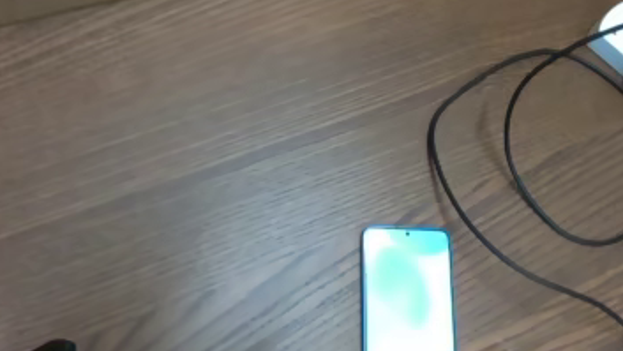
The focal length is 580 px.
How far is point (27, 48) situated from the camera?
475 millimetres

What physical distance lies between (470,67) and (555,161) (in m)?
0.120

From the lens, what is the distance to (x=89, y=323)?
427 mm

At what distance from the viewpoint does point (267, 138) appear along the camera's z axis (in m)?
0.486

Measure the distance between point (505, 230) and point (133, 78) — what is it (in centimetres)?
34.2

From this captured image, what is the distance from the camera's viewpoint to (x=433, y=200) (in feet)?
1.620

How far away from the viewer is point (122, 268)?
17.36 inches

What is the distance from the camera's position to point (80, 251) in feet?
1.444

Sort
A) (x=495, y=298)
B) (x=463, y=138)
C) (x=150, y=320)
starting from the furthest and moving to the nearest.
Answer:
(x=463, y=138)
(x=495, y=298)
(x=150, y=320)

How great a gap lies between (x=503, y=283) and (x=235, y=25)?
0.324 meters

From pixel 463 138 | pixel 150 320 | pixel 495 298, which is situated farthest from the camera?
pixel 463 138

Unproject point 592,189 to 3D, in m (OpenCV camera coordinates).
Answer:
(0.266, 0.013, 0.522)

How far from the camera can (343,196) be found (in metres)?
0.483

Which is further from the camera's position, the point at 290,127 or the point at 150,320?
the point at 290,127

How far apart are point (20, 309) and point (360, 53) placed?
33.8 cm

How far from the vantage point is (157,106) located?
18.87 inches

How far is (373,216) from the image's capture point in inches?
18.96

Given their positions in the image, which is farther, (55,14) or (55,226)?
(55,14)

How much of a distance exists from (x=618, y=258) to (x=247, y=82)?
1.220ft

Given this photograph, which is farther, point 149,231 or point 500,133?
point 500,133

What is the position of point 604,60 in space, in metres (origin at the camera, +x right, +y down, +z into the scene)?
(0.301, -0.118, 0.563)

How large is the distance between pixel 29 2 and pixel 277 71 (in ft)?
0.654

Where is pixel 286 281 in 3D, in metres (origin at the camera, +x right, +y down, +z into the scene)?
(-0.018, 0.083, 0.456)
